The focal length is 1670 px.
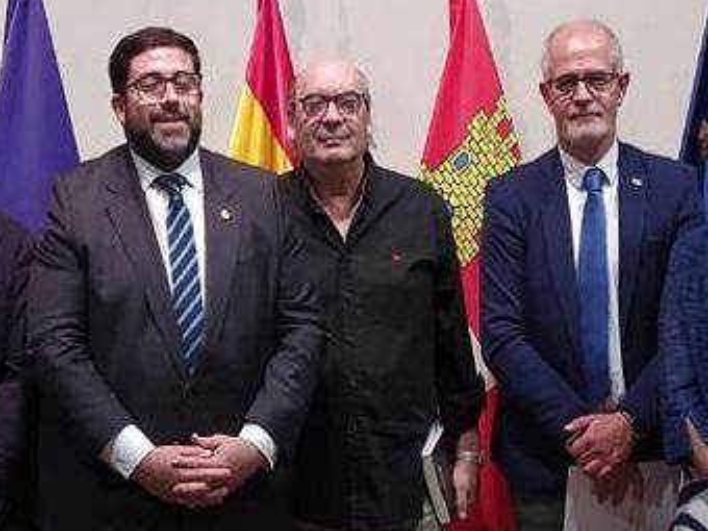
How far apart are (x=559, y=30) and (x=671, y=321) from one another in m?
0.74

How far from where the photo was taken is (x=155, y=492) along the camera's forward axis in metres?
2.99

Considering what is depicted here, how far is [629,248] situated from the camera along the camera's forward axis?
3.47 metres

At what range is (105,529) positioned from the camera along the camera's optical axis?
3021 millimetres

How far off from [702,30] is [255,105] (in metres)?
1.28

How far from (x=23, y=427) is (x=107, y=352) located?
0.22 m

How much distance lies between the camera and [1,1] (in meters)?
4.16

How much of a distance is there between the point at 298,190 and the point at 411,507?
681mm

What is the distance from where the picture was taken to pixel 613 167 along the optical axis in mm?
3549

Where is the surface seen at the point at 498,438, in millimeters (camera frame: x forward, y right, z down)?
(3554, 303, 365)

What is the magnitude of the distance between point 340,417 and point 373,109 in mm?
1302

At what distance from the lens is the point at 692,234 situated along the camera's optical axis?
10.6ft

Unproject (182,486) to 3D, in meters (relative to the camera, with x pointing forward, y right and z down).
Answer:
(2.96, -0.31, 0.39)

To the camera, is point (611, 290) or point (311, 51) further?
point (311, 51)

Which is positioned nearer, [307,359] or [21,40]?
[307,359]

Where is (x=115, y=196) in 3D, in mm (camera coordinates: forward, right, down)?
(3169, -453, -132)

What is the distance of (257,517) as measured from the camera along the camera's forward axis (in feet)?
10.2

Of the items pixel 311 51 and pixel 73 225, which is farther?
pixel 311 51

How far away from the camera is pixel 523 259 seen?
138 inches

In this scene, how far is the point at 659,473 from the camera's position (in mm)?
3440

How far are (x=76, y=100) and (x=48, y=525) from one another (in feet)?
4.91
